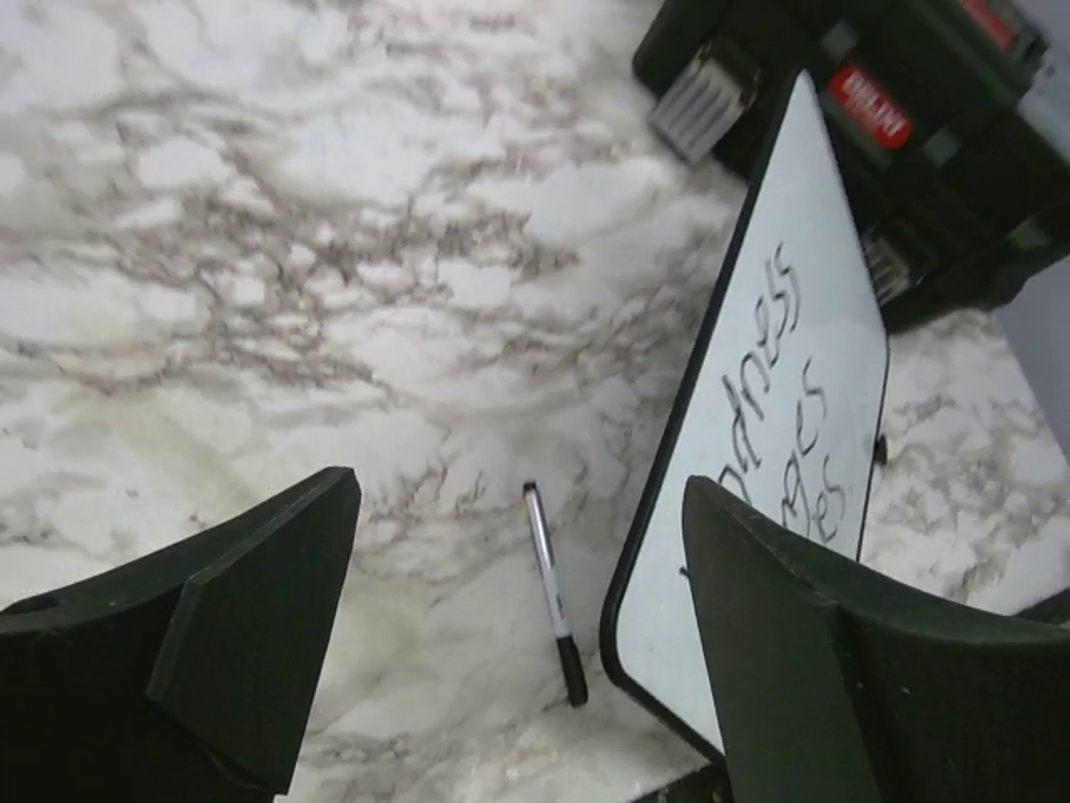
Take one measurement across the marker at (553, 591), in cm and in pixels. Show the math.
Actual span ≈ 14.2 cm
Opposite edges: (528, 481), (580, 705)
Span in the image = √((580 - 528)² + (705 - 481)²) = 230 px
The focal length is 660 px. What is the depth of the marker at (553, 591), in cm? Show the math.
Distance = focal length · actual span / span in the image = 660 · 14.2 / 230 = 40.7 cm
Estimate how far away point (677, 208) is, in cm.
60.7
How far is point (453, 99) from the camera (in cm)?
54.1
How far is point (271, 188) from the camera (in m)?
0.444
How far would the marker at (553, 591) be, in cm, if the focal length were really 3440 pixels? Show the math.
Distance = focal length · actual span / span in the image = 3440 · 14.2 / 230 = 212.4 cm
